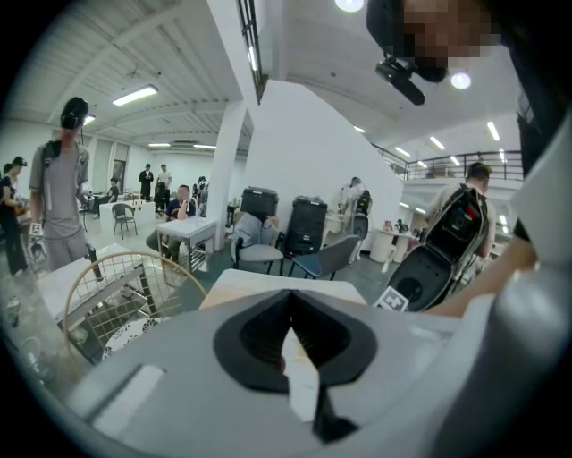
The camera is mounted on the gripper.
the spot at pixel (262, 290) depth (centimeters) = 48
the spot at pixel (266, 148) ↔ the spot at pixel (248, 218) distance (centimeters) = 174
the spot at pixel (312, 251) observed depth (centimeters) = 214
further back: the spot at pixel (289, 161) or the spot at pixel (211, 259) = spot at pixel (289, 161)
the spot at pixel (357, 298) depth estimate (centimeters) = 50
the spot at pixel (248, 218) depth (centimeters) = 141
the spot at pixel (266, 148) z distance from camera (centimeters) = 244
